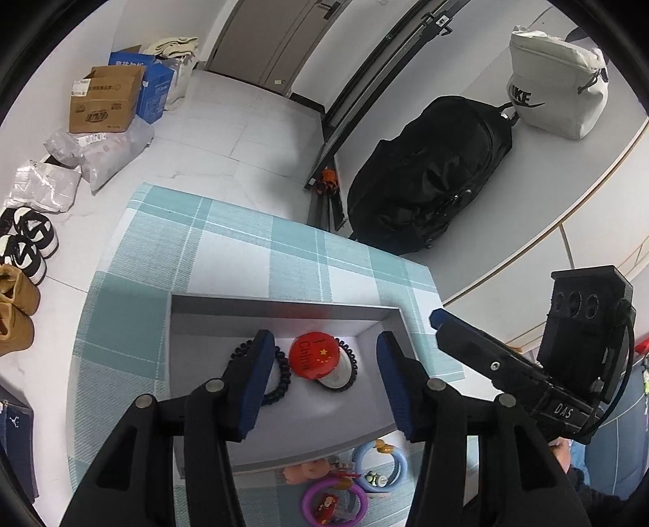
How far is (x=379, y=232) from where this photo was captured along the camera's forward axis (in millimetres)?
555

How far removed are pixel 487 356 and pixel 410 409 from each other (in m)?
0.079

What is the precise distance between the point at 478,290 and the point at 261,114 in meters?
1.659

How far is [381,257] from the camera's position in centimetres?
35.7

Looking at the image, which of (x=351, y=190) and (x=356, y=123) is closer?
(x=351, y=190)

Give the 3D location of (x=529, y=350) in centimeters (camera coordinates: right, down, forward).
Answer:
(151.2, 54.0, 131.5)

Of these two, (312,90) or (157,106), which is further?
(312,90)

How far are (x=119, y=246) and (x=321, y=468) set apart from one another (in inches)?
9.41

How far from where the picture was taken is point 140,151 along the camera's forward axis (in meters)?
0.699

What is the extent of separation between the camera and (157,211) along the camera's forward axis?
0.663ft

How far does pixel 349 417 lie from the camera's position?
19.2 cm

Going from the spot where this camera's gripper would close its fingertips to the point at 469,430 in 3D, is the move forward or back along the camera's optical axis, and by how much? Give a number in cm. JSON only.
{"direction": "back", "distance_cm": 7.1}

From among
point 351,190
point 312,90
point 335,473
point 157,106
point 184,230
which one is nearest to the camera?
point 335,473

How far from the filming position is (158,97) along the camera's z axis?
28.22 inches

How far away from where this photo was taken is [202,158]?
0.893m

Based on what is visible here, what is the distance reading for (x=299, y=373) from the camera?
0.188 metres

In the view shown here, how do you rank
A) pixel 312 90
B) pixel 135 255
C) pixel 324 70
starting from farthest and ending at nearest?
1. pixel 312 90
2. pixel 324 70
3. pixel 135 255

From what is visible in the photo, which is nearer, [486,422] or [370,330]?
[486,422]

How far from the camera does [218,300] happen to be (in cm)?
13.4

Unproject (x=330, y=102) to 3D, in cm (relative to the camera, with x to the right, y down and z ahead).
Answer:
(6.1, -160.8, 190.9)

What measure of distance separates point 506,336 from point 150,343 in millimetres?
1193

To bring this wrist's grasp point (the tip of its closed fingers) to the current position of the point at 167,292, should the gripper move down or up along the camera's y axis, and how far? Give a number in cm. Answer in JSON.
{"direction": "up", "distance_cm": 2.2}

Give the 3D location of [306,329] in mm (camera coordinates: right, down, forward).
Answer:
(-14, 43, 202)

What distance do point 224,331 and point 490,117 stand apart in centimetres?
58.9

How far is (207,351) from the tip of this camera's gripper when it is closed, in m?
0.095

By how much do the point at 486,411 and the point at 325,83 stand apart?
2.484m

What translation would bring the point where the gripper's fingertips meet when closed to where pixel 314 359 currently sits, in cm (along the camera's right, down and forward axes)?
(-0.7, 3.1, 5.9)
